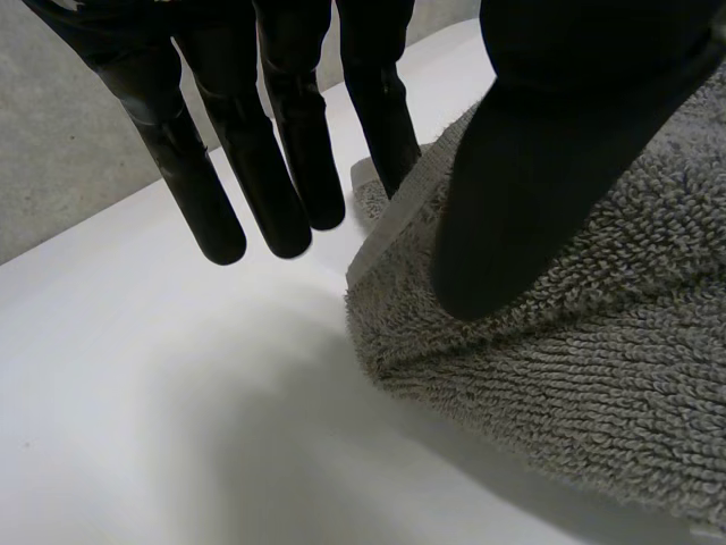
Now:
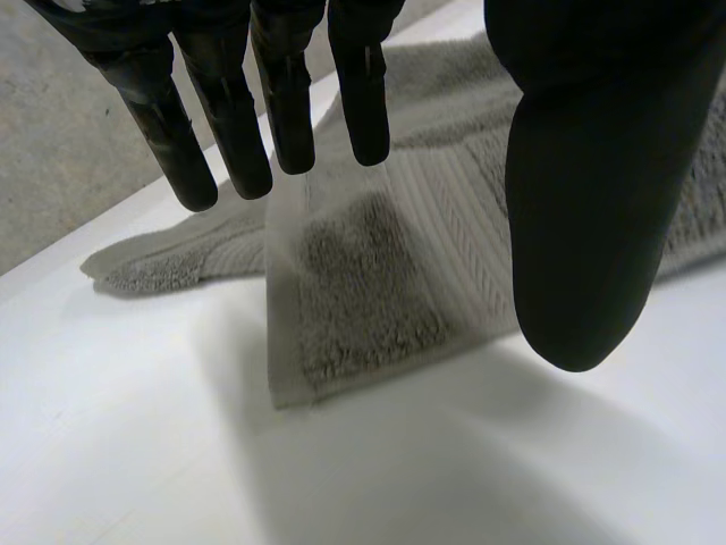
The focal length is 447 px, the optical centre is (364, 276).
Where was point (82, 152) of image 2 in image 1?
out of view
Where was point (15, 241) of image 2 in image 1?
out of view
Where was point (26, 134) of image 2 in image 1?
out of view
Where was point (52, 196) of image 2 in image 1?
out of view
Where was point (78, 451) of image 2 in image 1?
out of view
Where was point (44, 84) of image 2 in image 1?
out of view
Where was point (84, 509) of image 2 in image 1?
out of view
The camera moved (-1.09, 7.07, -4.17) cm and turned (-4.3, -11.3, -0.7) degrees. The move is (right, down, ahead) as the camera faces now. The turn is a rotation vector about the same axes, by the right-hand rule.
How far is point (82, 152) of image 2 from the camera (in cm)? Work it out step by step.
Same point in image 1: out of view, so can't triangulate
Depth ≈ 56.3 cm
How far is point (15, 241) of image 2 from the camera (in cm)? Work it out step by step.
Same point in image 1: out of view, so can't triangulate
Depth ≈ 55.4 cm
